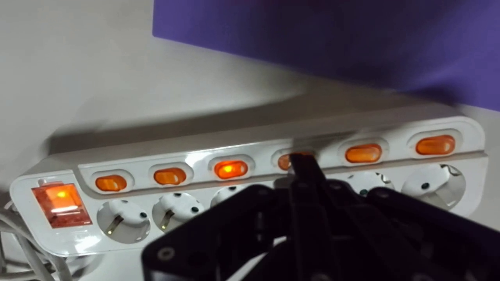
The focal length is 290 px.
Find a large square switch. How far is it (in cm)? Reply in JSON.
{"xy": [63, 204], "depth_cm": 19.4}
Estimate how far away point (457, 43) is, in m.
0.186
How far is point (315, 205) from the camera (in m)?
0.105
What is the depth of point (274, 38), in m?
0.189
